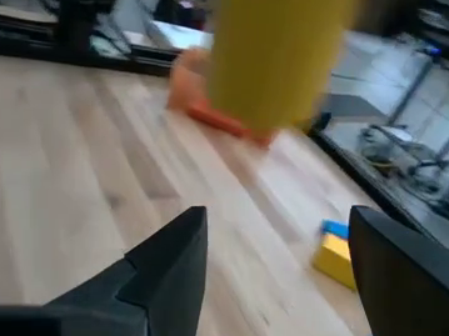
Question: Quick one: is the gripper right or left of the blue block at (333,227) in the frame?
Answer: left

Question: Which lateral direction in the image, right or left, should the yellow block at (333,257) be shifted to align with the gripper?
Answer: left

